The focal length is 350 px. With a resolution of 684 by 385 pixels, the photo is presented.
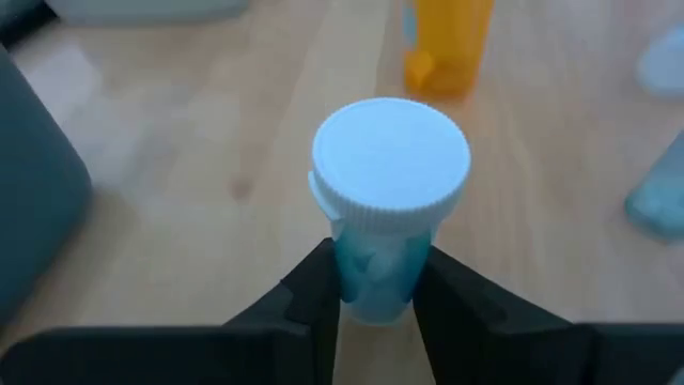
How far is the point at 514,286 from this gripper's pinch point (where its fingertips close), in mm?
49

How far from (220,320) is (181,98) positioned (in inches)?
5.92

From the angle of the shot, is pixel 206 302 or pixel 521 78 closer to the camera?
pixel 206 302

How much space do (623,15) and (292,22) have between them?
22.2 centimetres

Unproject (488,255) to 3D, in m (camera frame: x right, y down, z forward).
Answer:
(0.052, 0.021, 0.125)

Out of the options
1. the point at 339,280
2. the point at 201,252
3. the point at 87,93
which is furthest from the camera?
the point at 87,93

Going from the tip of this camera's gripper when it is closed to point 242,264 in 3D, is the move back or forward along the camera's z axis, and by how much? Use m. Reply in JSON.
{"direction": "forward", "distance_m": 0.024}

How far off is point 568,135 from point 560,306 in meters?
0.086

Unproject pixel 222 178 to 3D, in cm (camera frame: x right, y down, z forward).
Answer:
(-5.8, -0.9, 16.5)

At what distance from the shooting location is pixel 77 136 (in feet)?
0.657

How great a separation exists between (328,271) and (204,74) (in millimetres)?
198

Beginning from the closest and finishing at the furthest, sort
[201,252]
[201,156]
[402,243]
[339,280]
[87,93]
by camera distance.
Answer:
[402,243]
[339,280]
[201,252]
[201,156]
[87,93]

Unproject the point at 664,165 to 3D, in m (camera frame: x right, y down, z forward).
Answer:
(0.103, -0.010, 0.111)

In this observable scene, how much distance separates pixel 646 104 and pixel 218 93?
22.8cm

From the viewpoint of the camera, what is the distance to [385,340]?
110mm

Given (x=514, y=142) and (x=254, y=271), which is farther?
(x=514, y=142)

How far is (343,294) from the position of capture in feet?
0.312

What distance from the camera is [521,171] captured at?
14.7cm

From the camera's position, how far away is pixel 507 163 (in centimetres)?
15.1

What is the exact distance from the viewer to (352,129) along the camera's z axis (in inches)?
2.41

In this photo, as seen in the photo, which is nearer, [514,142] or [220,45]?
[514,142]

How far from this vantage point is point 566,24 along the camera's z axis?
0.718 ft

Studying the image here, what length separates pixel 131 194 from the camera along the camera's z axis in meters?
0.165

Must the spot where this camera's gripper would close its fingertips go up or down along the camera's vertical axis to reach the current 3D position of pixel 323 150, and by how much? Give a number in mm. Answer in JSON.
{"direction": "up", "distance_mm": 27}

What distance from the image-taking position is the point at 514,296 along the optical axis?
0.224 ft

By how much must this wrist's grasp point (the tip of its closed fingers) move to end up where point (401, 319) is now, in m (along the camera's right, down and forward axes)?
(0.008, 0.021, 0.004)

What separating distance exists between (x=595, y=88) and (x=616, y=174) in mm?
61
